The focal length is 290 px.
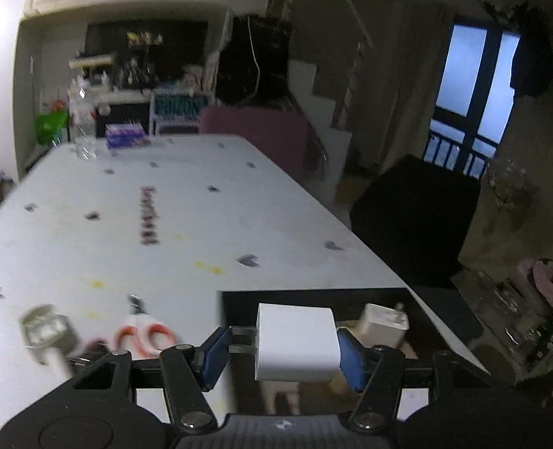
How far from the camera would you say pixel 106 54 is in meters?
1.525

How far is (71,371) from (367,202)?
1.006m

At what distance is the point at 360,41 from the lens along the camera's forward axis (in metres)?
1.919

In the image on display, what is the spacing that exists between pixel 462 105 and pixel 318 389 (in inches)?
108.88

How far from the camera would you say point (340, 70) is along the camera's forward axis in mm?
1987

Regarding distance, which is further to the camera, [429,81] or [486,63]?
[429,81]

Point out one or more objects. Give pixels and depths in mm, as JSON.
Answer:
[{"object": "white charger", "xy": [297, 342], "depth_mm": 121}]

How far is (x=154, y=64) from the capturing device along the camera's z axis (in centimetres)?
165.1

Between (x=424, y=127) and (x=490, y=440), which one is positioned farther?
(x=424, y=127)

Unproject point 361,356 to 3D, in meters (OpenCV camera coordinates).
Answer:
(0.033, 0.049, 0.100)

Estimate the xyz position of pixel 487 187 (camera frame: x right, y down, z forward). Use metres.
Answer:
(1.290, -0.280, 1.469)

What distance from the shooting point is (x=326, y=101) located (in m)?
2.066

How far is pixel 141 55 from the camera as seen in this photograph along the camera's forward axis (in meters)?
1.568

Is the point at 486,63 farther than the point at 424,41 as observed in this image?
No

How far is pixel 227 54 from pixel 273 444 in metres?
1.955

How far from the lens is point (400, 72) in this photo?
2444 millimetres

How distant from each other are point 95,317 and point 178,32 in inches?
86.22

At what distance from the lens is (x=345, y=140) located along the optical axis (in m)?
2.307
